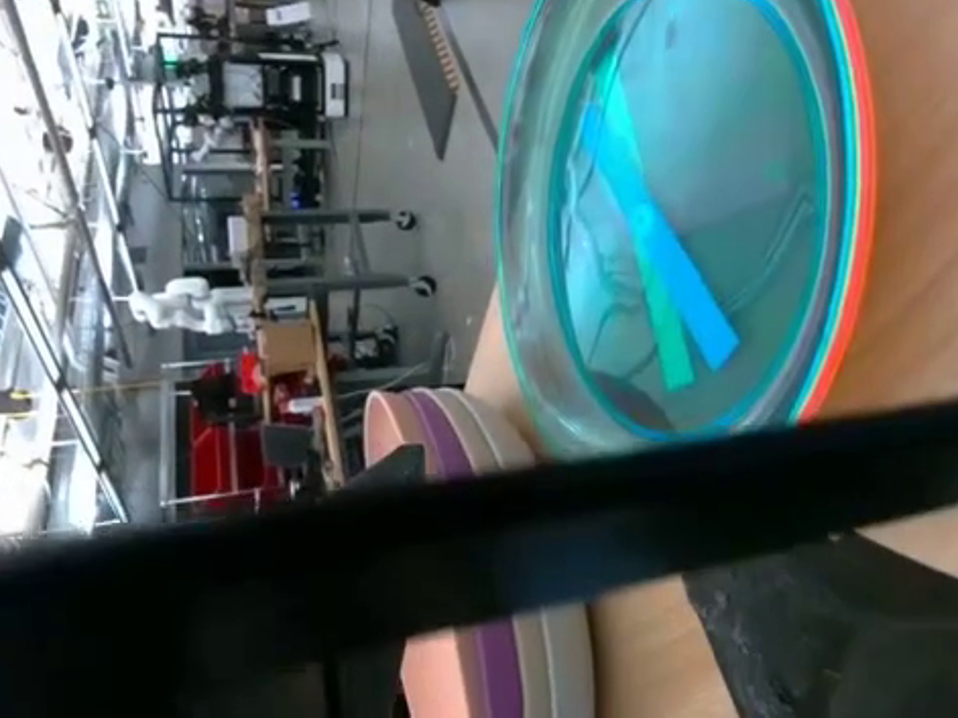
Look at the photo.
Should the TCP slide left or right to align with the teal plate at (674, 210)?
Right for the teal plate at (674, 210).
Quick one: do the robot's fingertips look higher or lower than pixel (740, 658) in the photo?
The robot's fingertips are higher in the photo.
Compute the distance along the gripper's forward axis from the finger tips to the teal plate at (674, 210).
That'd be 8.3 cm.
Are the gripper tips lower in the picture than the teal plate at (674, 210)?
Yes.
